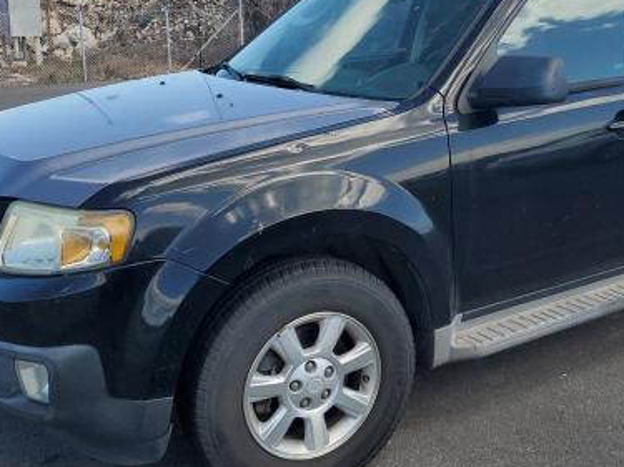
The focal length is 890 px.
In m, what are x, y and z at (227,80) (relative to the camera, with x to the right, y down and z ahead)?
(-0.38, -0.68, 4.03)

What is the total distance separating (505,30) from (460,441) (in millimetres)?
1621

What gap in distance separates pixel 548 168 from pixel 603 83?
53 centimetres

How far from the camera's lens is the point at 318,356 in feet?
10.0

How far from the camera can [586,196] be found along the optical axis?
3.64 metres

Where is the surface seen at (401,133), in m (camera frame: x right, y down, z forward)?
(0.32, -0.36, 3.16)

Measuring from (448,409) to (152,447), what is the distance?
1366 mm

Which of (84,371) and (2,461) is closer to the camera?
(84,371)

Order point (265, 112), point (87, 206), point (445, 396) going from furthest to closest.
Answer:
point (445, 396)
point (265, 112)
point (87, 206)

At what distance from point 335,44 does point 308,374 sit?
156 cm

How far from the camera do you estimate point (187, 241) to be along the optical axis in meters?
2.78

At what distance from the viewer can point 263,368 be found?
3.03 meters

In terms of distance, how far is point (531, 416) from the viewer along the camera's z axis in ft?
11.9

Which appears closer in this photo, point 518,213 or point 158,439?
point 158,439

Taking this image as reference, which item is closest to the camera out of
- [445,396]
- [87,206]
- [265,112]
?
[87,206]

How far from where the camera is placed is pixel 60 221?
2.78 meters

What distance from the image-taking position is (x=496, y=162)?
3355mm

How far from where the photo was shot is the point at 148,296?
108 inches

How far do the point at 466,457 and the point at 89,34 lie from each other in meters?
28.6

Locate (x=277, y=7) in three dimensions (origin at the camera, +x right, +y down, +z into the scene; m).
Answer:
(-1.02, -6.70, 26.52)

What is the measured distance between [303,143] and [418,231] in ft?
1.74

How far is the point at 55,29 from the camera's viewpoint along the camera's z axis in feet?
98.4

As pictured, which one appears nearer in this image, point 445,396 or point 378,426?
point 378,426
